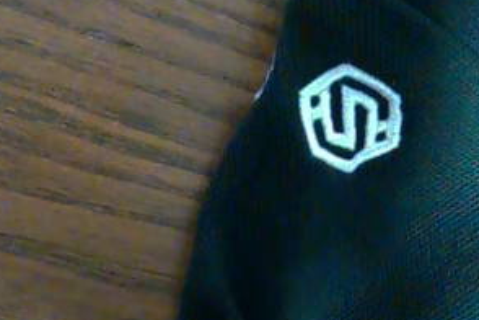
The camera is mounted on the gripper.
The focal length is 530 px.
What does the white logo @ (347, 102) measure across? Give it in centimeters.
2.0 centimeters.
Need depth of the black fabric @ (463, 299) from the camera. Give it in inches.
4.2 inches.
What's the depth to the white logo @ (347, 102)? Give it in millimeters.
101 millimeters.
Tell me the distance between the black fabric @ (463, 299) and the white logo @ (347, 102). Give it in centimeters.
4.6 centimeters.
